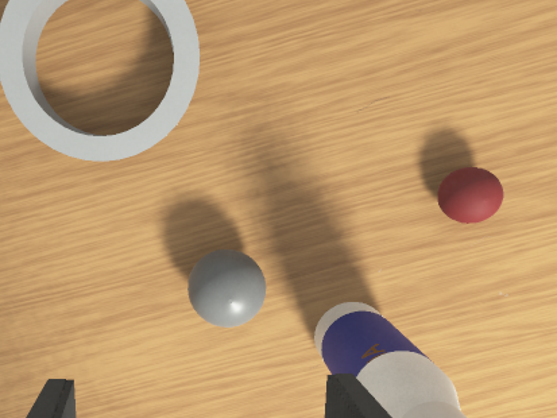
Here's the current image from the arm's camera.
Q: I'd like the distance from the camera to the ball at x=227, y=287.
1: 64 centimeters
2: 25 centimeters
3: 40 centimeters
4: 102 centimeters
A: 2
Q: I'd like the distance from the camera to the bottle at x=397, y=376.
1: 70 centimeters
2: 40 centimeters
3: 13 centimeters
4: 23 centimeters
A: 4
Q: I'd like the distance from the camera to the point at x=526, y=73.
1: 6 centimeters
2: 18 centimeters
3: 31 centimeters
4: 11 centimeters
A: 3
Q: I'd like the distance from the camera to the point at x=112, y=132.
1: 26 centimeters
2: 6 centimeters
3: 13 centimeters
4: 55 centimeters
A: 1
Q: I'd like the distance from the camera to the point at x=72, y=313.
1: 52 centimeters
2: 27 centimeters
A: 2
Q: I'd like the distance from the camera to the point at x=96, y=93.
1: 26 centimeters
2: 40 centimeters
A: 1
Q: How far away from the viewer does the point at x=503, y=305 sit?
1: 33 centimeters
2: 62 centimeters
3: 17 centimeters
A: 1
Q: Let me know the depth of the point at x=170, y=16.
1: 10 centimeters
2: 24 centimeters
3: 16 centimeters
A: 2
